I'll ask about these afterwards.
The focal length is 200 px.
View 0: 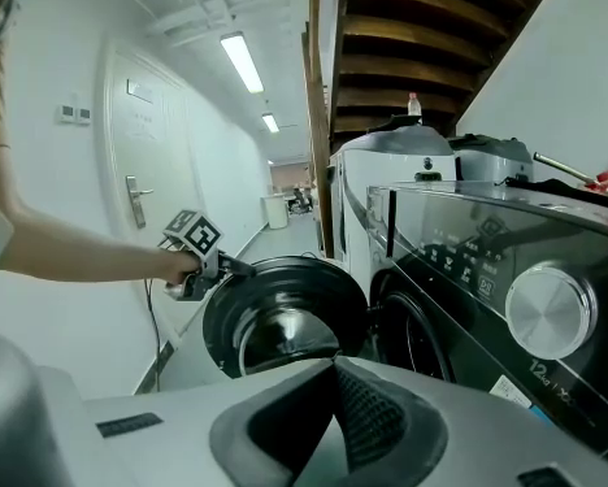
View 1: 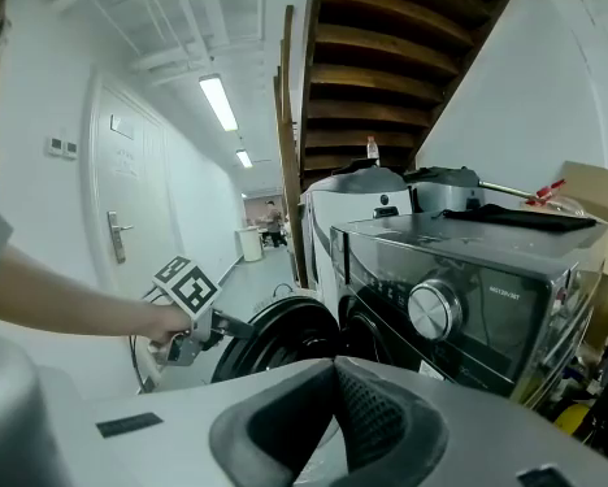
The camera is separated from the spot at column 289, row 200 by 190 cm.
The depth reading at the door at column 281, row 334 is 40 cm.
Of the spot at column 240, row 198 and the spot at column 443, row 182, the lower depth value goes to the spot at column 443, row 182.
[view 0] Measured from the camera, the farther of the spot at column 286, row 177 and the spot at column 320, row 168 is the spot at column 286, row 177.
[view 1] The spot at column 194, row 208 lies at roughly 251 cm from the camera.
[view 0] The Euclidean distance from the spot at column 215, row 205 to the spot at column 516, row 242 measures 253 cm.
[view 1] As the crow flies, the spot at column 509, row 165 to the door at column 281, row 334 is 166 cm.
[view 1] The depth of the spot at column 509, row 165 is 86 cm.
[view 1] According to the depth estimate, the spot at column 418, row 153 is 175 cm from the camera.
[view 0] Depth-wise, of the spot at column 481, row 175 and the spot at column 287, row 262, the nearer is the spot at column 287, row 262.
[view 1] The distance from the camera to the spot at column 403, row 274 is 23 cm.
